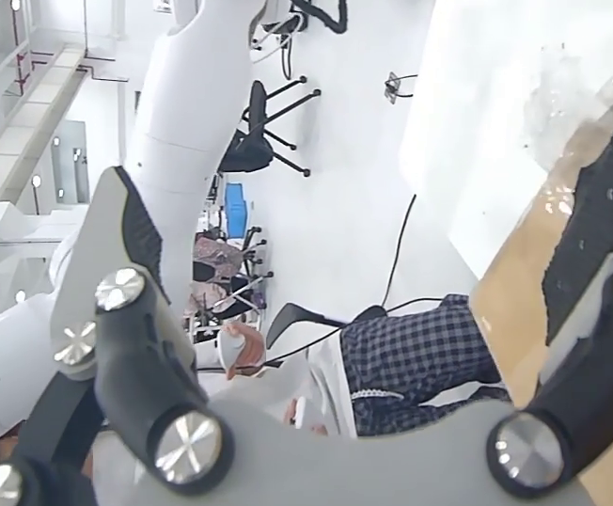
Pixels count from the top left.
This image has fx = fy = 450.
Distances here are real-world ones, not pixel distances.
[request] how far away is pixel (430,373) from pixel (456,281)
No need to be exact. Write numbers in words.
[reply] Eight hundred twenty-one millimetres.
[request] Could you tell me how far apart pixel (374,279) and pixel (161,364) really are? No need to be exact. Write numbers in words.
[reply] Two thousand two hundred twenty-four millimetres.
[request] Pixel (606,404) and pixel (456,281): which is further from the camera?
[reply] Pixel (456,281).
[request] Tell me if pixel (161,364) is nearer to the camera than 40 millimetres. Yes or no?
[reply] No.
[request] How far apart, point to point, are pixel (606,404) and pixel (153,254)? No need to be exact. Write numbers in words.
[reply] Ninety millimetres.
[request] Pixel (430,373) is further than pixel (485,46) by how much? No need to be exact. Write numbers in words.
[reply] Four hundred seventy-seven millimetres.
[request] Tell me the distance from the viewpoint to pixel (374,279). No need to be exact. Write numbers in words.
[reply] Two thousand two hundred seventy-five millimetres.
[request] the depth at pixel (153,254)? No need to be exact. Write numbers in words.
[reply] One hundred seven millimetres.
